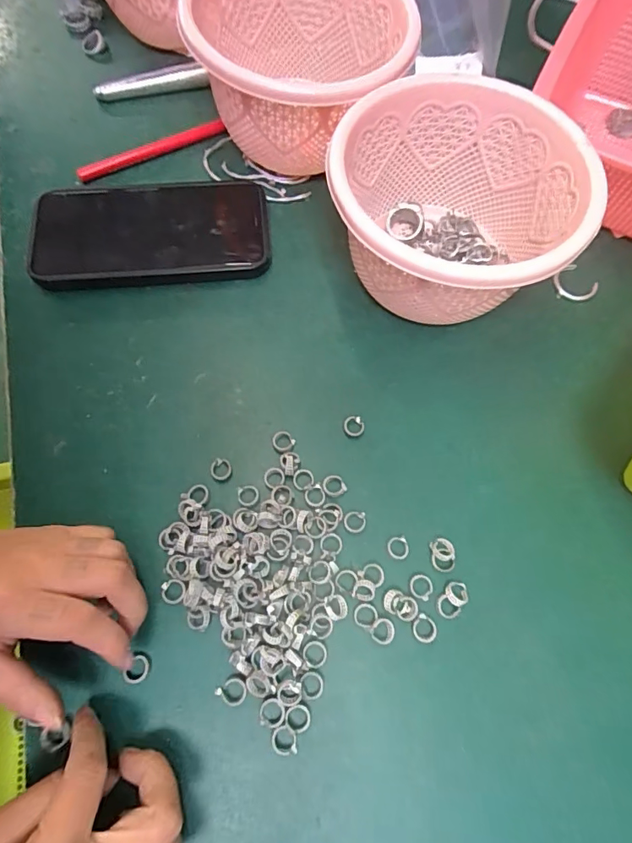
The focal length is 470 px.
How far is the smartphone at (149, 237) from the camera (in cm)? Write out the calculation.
Edge pixels: (29, 245), (269, 231)
True size parallel to the image plane: about 16.8 cm
Size in pixels = sqrt((269 - 29)^2 + (245 - 231)^2) = 240 px
Distance = focal length * true size / size in pixels = 470 * 16.8 / 240 = 32.9 cm
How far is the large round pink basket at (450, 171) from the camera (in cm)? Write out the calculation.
Edge pixels: (328, 190), (607, 190)
True size parallel to the image plane: about 17.7 cm
Size in pixels = 607 - 328 = 279 px
Distance = focal length * true size / size in pixels = 470 * 17.7 / 279 = 29.8 cm
